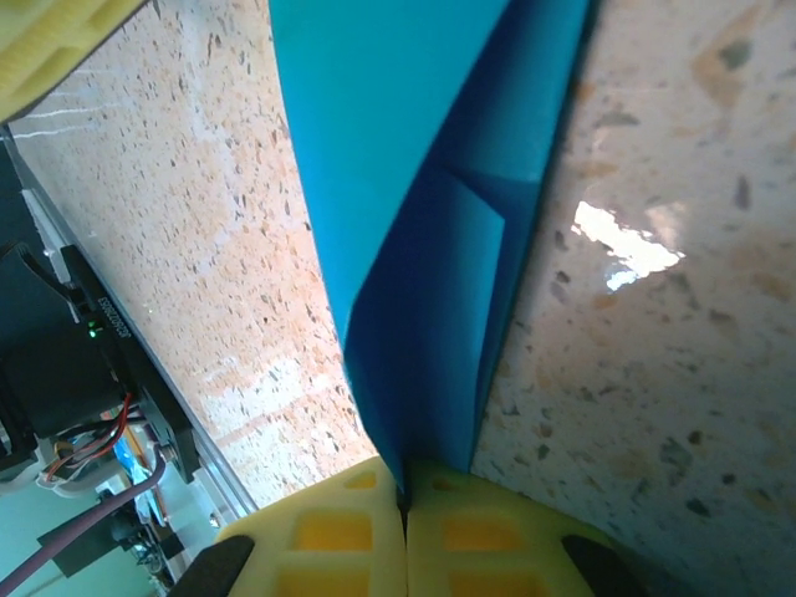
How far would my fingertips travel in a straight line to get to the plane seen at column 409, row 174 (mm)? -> 61 mm
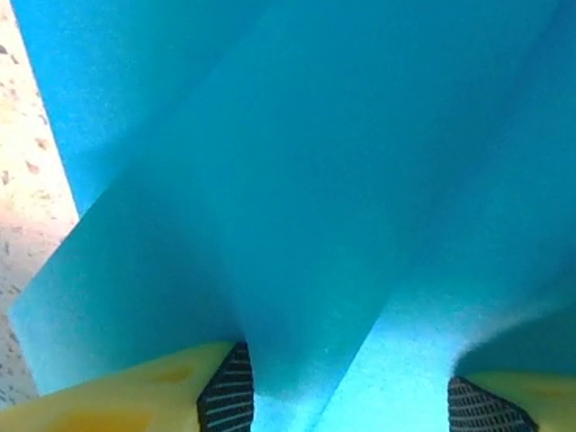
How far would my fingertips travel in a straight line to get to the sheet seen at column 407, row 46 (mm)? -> 54 mm
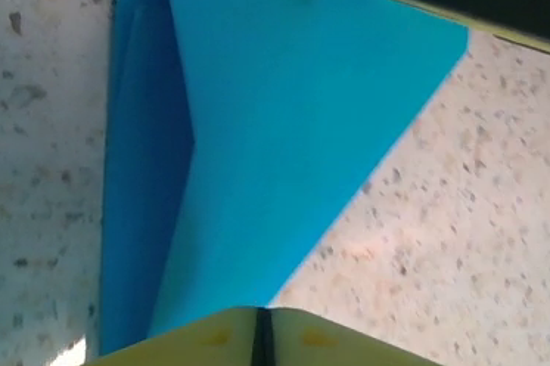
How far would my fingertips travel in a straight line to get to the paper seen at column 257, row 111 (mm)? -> 45 mm
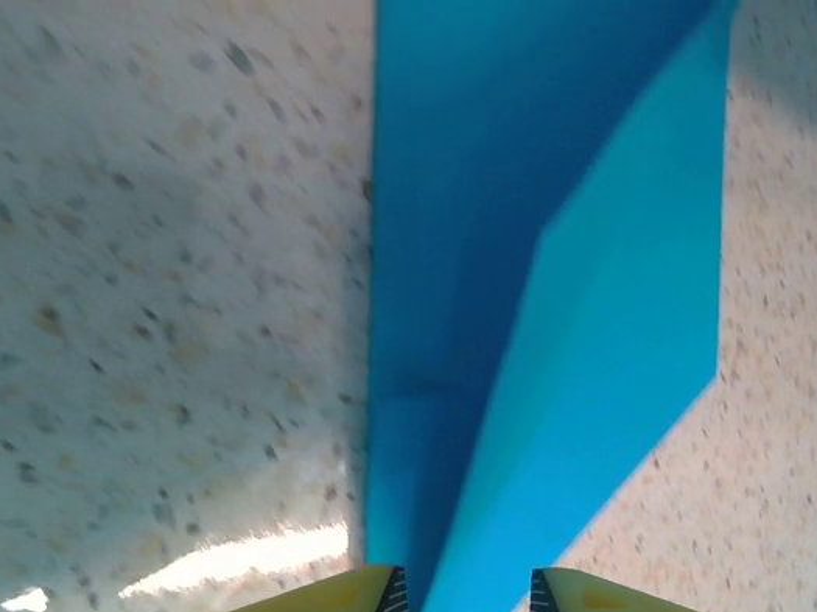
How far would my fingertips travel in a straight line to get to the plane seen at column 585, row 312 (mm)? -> 77 mm
